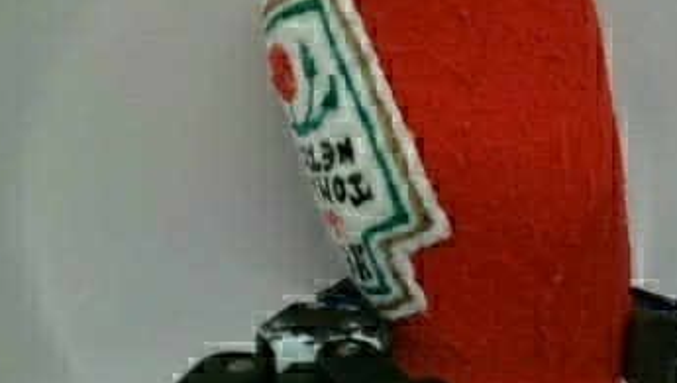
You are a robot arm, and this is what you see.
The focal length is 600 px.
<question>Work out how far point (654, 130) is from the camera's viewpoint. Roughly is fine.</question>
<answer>0.17 meters</answer>
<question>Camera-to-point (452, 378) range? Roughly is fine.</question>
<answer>0.13 meters</answer>
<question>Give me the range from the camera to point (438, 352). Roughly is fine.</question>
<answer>0.13 meters</answer>
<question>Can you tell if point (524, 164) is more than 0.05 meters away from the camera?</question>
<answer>Yes</answer>
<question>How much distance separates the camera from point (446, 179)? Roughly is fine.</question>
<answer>0.12 meters</answer>
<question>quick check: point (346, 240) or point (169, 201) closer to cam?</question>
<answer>Point (346, 240)</answer>
